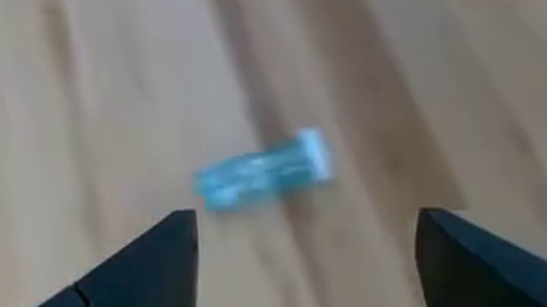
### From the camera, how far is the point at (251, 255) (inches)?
approximately 11.5 inches

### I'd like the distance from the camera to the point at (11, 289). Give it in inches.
approximately 11.5 inches

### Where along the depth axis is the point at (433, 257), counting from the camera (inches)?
approximately 3.9 inches

